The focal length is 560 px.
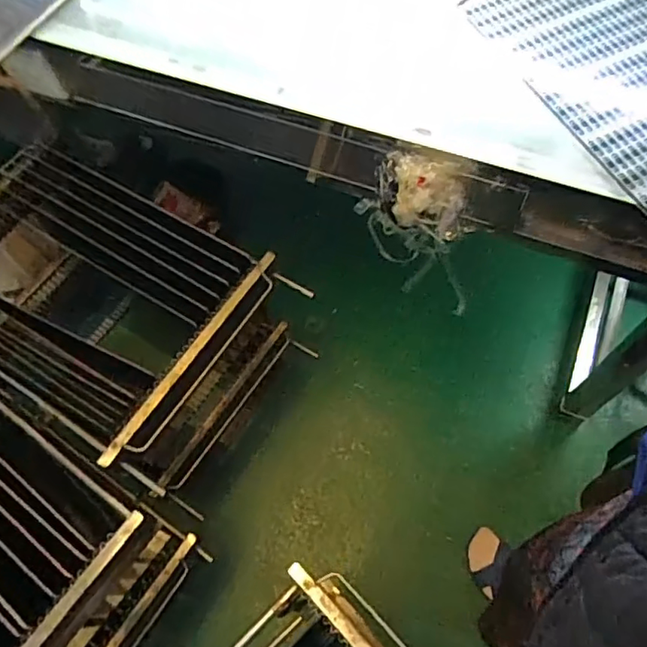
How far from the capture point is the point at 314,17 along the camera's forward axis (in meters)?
1.113

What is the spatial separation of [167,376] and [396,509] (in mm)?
683

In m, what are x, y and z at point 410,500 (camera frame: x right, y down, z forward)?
(0.208, 0.414, 1.292)

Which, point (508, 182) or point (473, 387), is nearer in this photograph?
point (508, 182)

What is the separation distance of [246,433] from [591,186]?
92.2 centimetres

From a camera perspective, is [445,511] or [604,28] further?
[445,511]

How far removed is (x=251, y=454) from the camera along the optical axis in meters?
1.307

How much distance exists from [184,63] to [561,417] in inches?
42.94

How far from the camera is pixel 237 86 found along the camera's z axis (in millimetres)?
746

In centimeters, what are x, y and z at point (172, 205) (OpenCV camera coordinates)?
(-40.4, -32.3, 154.4)

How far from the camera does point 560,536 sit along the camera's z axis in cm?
69.5

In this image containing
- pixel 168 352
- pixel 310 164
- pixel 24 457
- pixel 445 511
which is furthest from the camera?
pixel 168 352

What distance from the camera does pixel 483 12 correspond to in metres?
0.773

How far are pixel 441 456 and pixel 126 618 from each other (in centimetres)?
73.6

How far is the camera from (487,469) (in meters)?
1.306

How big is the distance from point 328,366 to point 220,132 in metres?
0.649

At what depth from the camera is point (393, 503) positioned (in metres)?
1.289

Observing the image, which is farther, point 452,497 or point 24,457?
point 452,497

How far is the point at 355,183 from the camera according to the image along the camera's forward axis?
83.3cm

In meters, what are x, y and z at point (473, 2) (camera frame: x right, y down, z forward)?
(0.216, -0.457, 0.777)

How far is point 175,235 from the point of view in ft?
3.164

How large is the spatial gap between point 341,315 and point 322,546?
0.539 m

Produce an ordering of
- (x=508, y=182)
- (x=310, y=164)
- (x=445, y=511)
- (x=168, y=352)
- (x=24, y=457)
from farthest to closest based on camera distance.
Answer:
(x=168, y=352), (x=445, y=511), (x=24, y=457), (x=310, y=164), (x=508, y=182)
